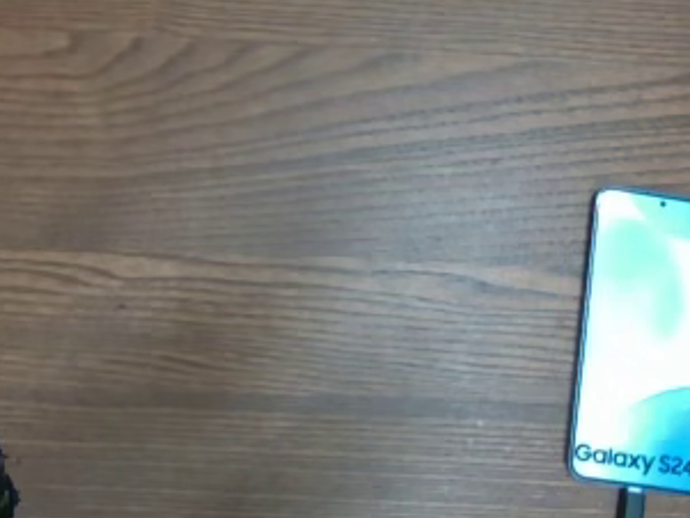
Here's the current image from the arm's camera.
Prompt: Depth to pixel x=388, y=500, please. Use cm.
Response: Maybe 39.5 cm.

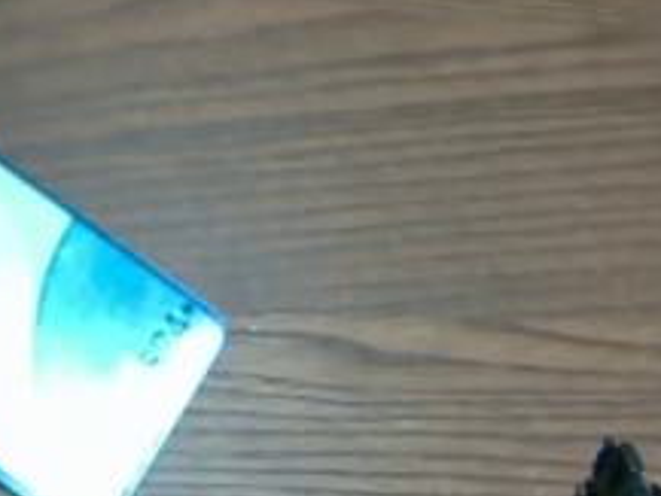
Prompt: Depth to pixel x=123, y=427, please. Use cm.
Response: Maybe 26.9 cm.

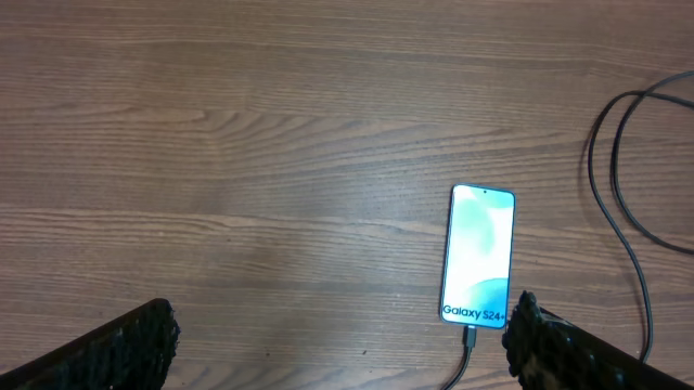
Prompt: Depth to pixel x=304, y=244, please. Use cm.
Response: Maybe 39.7 cm.

